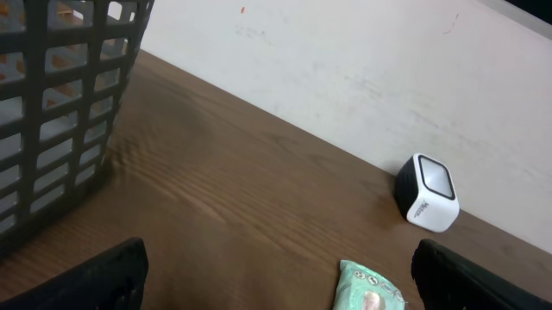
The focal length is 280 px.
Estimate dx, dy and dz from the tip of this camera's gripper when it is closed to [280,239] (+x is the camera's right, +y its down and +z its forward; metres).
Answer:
(0.004, 0.067, 0.238)

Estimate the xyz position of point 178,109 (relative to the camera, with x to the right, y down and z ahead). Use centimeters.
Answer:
(-16.5, -7.6, 46.3)

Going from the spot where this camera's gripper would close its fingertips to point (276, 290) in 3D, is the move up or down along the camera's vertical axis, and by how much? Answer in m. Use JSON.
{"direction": "down", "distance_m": 0.101}

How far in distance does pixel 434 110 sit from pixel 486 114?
9.4cm

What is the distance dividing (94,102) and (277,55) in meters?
0.42

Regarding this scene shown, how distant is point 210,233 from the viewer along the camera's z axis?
29.7 cm

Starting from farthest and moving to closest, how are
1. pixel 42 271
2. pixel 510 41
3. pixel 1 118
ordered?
pixel 510 41 > pixel 42 271 > pixel 1 118

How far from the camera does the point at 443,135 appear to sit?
56.8 centimetres

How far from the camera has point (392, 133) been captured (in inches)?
23.01

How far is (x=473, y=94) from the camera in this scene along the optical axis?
521mm

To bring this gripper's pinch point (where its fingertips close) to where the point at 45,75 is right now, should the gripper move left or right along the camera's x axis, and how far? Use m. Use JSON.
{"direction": "left", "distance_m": 0.112}

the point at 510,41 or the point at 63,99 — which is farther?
the point at 510,41

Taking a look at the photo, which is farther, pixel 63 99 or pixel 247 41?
pixel 247 41

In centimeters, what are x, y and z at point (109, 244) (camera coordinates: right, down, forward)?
(-14.8, 7.8, 24.3)

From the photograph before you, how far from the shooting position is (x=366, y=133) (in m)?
0.60

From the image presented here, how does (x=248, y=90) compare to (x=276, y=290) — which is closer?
(x=276, y=290)

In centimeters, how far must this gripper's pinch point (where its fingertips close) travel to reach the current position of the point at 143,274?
4.9

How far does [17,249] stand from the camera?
21.1cm

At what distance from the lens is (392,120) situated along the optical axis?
57.2 cm

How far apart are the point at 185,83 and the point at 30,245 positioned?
0.39 metres

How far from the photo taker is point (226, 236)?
0.30 metres

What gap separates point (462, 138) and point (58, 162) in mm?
646

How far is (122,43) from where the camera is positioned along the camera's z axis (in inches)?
7.07

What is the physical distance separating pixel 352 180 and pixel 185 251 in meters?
0.35

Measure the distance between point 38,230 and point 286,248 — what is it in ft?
0.77

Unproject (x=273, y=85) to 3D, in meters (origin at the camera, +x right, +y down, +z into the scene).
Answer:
(-0.009, -0.145, 0.580)

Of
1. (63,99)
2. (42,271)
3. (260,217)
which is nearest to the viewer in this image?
(63,99)
